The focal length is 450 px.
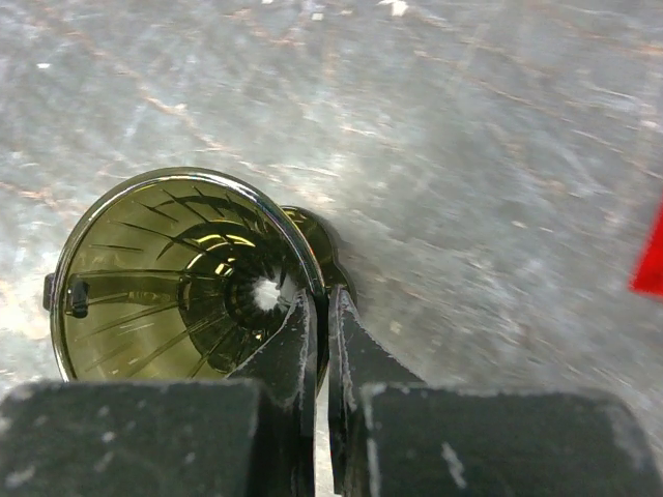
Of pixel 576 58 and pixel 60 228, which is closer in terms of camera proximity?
pixel 576 58

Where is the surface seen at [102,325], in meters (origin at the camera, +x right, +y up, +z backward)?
(-0.087, -0.029, -0.169)

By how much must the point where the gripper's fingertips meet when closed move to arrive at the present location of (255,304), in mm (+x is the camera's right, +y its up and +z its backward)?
(-33, -9, -57)

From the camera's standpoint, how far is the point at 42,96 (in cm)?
27.8

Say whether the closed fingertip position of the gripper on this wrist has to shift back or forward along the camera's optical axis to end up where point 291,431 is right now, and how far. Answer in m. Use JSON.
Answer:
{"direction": "back", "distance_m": 0.103}

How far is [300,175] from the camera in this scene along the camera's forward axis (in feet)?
0.76

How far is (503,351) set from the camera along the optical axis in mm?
204

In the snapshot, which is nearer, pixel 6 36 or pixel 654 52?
pixel 654 52

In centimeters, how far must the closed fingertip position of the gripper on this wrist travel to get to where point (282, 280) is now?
5.4

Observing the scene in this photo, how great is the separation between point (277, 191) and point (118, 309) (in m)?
0.10

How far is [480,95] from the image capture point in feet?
0.69

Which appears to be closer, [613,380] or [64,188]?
[613,380]

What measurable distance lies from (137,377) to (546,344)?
17.4cm

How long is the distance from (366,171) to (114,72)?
16.6cm

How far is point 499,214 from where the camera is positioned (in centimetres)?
20.7

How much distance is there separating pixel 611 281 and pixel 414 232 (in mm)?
88

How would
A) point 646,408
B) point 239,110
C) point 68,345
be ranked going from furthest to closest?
point 239,110 → point 646,408 → point 68,345

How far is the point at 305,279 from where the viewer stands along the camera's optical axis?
138mm

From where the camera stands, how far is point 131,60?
0.860ft

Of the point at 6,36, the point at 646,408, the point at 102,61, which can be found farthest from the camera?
the point at 6,36

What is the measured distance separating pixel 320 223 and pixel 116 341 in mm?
108

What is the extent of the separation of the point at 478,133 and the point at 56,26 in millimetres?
264

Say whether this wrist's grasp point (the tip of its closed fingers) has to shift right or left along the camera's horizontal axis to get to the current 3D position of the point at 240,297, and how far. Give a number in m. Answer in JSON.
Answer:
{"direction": "left", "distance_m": 0.040}

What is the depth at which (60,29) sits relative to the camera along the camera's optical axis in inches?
10.88

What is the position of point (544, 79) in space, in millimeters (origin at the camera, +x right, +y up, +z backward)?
(98, 78, -204)

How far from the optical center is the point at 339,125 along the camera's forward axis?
228mm

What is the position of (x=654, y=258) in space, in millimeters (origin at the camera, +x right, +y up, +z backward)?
(130, -4, -179)
